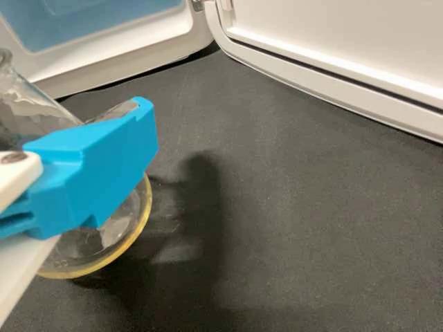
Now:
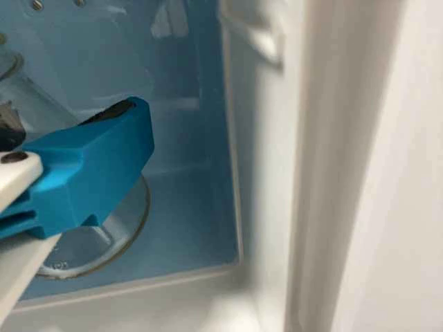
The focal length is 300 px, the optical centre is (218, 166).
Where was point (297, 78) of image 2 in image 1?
out of view
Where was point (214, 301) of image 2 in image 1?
[169, 17]
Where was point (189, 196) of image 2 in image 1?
out of view
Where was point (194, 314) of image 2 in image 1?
[158, 23]
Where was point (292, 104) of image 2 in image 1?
out of view
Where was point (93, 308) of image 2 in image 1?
[107, 34]
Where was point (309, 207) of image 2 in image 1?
out of view
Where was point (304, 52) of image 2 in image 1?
out of view
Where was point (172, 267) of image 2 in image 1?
[147, 14]
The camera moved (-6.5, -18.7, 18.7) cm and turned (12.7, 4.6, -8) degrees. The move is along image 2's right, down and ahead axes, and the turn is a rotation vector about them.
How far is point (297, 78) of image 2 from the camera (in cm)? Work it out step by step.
Same point in image 1: out of view, so can't triangulate
Depth ~ 6.8 cm
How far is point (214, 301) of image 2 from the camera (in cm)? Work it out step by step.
Same point in image 1: (169, 17)
Lens distortion: small
Corrected for the turn = (169, 17) rotated by (-12.7, -4.6, 8) degrees = (164, 85)
Disparity in y = 85 - 301 = -216 px
Pixels from centre = 85 - 166 = -81 px
Depth = (focal length * move down - pixels from centre * move ahead) / disparity = (300 * (-18.7) - (-81) * 18.7) / (-216) = (-5610 - (-1514.7)) / (-216) = -4095.3 / (-216) = 19.0 cm
